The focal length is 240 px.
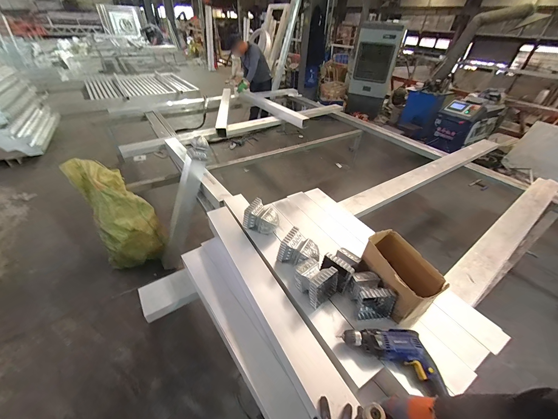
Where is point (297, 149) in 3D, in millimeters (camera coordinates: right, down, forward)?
(196, -632, 2507)

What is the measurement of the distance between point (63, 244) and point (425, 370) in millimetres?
2444

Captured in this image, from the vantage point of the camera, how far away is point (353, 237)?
102.5 cm

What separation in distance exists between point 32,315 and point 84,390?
2.037 ft

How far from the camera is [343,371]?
2.117 feet

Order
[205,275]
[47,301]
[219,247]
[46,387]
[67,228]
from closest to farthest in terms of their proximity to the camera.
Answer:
[205,275], [219,247], [46,387], [47,301], [67,228]

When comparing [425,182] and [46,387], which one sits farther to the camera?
[425,182]

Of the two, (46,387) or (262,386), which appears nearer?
(262,386)

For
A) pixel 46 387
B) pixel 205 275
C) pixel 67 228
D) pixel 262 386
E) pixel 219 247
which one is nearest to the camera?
pixel 262 386

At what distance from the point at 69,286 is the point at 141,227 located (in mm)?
644

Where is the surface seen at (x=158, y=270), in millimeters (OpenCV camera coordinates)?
(-861, 441, 1716)

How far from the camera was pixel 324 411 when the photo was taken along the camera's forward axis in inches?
21.98

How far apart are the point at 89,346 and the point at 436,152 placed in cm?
296.3

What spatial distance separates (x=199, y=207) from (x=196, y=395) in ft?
3.483

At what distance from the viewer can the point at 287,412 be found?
633mm

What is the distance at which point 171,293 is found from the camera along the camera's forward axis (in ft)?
3.288

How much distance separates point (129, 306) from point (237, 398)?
0.893 m

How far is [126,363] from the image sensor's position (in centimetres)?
129.7

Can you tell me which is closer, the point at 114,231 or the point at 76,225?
the point at 114,231

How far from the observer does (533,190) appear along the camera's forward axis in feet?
5.128

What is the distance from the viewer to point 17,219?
6.443ft

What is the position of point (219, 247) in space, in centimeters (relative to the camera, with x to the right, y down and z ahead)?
(-26.9, 16.9, 107.4)

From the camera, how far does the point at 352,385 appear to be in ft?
2.037
